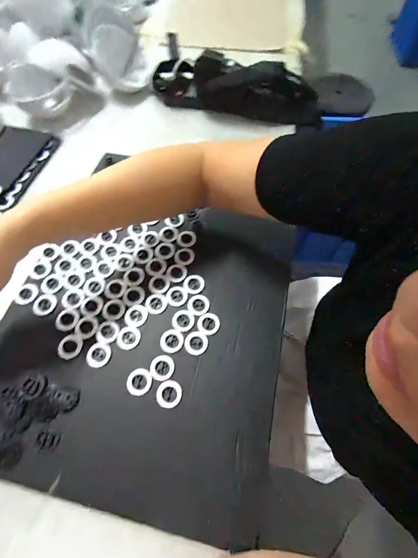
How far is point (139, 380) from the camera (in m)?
0.313
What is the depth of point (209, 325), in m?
0.345
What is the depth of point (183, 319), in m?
0.348
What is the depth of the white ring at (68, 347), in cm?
33.0
